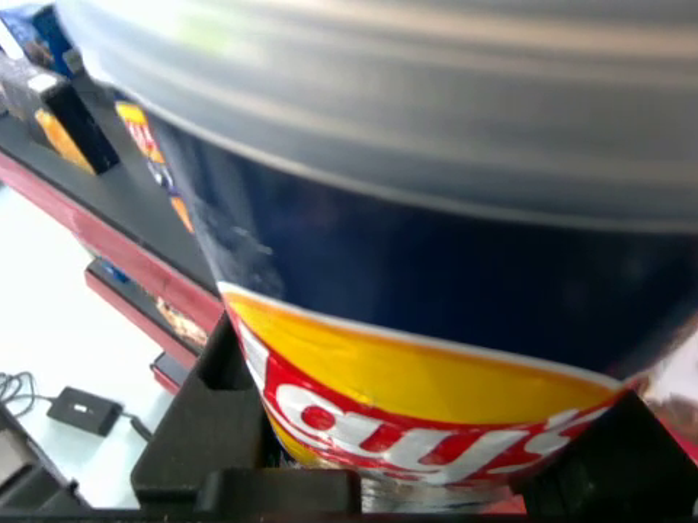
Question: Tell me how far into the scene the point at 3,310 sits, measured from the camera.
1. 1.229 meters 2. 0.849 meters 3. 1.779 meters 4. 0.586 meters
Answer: 3

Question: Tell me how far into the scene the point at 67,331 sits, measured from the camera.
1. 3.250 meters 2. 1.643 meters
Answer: 2

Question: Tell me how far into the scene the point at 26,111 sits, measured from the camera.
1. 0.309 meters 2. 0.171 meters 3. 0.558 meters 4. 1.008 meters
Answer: 3

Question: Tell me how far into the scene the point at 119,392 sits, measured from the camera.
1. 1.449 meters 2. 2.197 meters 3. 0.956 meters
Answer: 1

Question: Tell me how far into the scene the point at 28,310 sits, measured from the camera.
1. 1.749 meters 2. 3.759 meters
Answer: 1

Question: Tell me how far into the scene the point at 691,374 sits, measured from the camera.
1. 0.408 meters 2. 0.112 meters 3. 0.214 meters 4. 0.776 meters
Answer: 3

